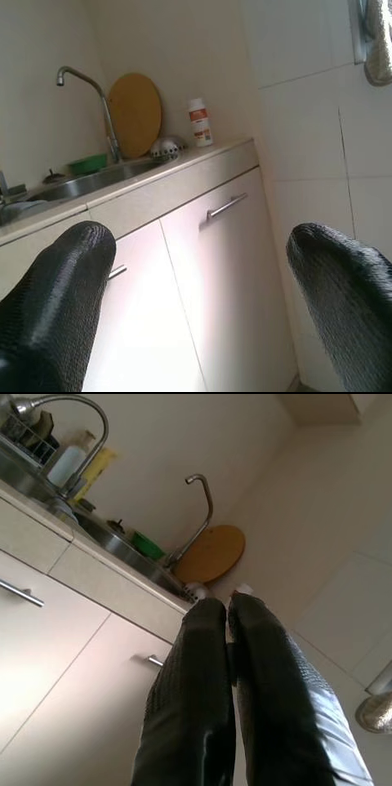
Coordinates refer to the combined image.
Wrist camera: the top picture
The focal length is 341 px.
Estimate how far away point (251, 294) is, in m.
0.904
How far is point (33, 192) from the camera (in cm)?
97.1
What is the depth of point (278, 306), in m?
1.003
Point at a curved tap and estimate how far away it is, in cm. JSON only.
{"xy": [109, 118], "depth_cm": 115.8}
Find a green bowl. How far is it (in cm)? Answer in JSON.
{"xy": [86, 163], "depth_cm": 107.0}
